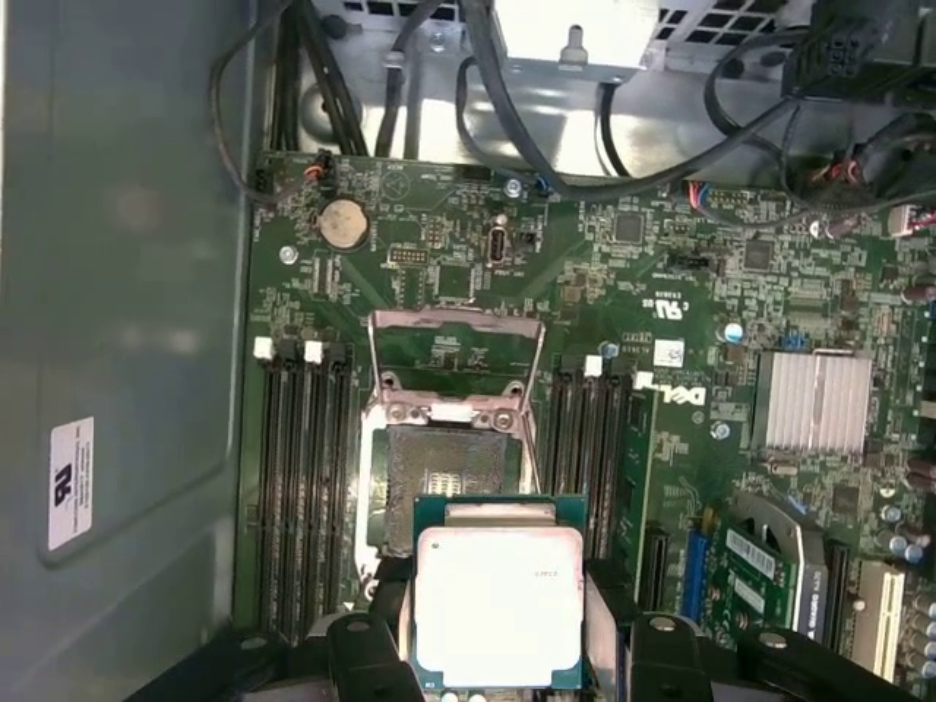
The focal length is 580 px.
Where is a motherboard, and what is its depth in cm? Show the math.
Position in the image: (712, 376)
Edge pixels: (244, 391), (917, 447)
Size in pixels = √((917 − 244)² + (447 − 391)²) = 675 px
Physical size ≈ 30.6 cm
Depth = focal length × physical size ÷ size in pixels = 580 × 30.6 ÷ 675 = 26.3 cm
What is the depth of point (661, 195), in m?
0.254
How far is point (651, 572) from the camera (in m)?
0.254
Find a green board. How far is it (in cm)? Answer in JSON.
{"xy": [635, 278], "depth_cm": 25.6}
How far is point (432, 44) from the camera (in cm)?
26.0
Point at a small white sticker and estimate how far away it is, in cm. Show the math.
Position in the image: (73, 439)
Edge pixels: (70, 423), (70, 540)
Size in pixels = 540 − 423 = 117 px
Physical size ≈ 3.1 cm
Depth = focal length × physical size ÷ size in pixels = 580 × 3.1 ÷ 117 = 15.4 cm
